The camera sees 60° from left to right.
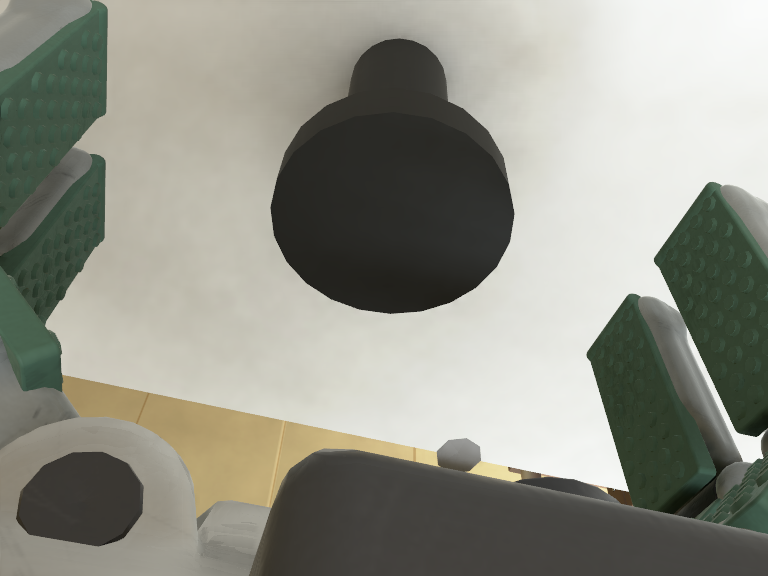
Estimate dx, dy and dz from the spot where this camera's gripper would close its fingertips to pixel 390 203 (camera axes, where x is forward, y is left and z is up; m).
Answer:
(-0.007, 0.000, 0.000)

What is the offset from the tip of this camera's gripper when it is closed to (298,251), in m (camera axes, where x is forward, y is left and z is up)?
(0.002, 0.019, -0.009)

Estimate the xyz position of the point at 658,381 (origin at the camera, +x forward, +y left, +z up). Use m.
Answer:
(0.129, -0.053, -0.018)

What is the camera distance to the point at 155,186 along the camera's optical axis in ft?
0.672

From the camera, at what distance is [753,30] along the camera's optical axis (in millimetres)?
168

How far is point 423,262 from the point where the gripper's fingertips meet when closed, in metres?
0.013

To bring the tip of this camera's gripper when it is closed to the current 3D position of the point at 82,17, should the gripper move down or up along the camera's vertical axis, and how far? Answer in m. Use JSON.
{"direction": "up", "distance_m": 0.026}

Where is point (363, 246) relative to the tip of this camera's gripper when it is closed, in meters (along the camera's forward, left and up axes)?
(0.000, 0.005, -0.008)

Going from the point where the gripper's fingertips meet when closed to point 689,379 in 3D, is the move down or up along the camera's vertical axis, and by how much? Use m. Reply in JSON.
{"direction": "down", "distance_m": 0.034}

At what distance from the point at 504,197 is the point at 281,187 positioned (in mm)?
43

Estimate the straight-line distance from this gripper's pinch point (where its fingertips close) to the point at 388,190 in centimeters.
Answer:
0.9

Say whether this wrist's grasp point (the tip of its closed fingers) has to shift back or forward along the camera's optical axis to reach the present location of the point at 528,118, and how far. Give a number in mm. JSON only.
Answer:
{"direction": "forward", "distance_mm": 50}

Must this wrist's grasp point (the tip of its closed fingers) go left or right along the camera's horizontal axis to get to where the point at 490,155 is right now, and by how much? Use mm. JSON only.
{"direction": "right", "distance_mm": 18}

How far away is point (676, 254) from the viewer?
13.2 cm

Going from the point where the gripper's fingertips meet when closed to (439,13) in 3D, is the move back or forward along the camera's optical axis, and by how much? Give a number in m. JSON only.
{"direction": "forward", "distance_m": 0.033}

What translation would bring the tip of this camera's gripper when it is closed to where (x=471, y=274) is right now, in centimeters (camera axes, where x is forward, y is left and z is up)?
(0.4, -1.7, -1.3)

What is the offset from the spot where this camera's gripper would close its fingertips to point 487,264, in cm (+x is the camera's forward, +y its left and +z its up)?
(0.2, -2.0, -1.1)

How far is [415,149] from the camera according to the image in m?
0.120

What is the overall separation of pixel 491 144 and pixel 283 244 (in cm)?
4.6

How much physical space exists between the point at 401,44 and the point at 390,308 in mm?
71
